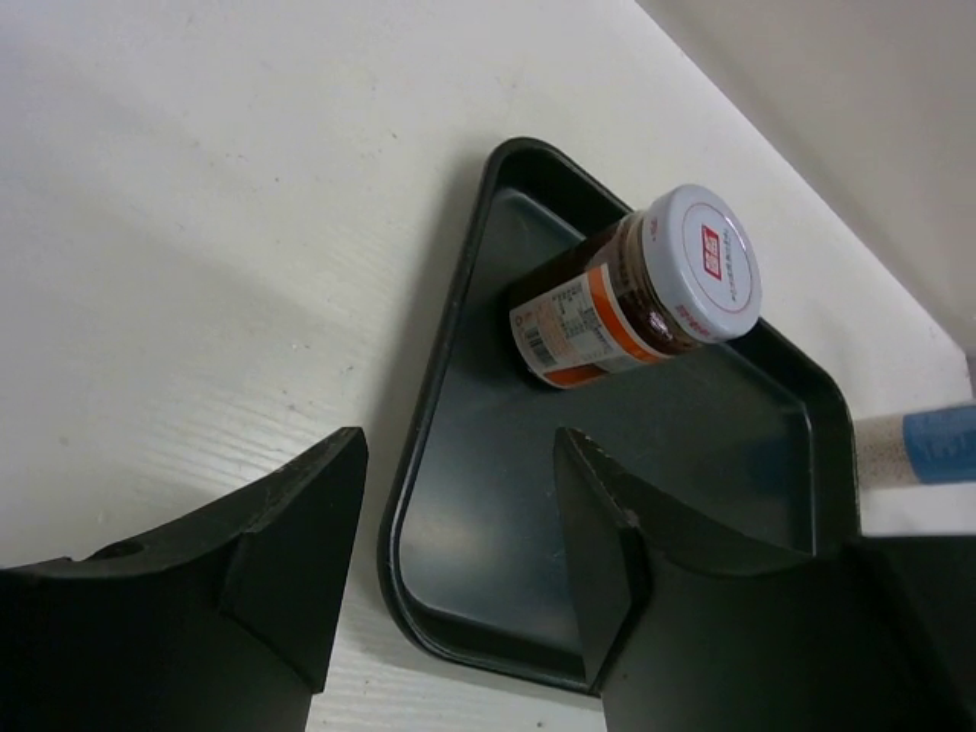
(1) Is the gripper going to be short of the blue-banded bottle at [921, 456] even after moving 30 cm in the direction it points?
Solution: No
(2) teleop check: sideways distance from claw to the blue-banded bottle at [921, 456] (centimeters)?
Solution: 33.0 cm to the right
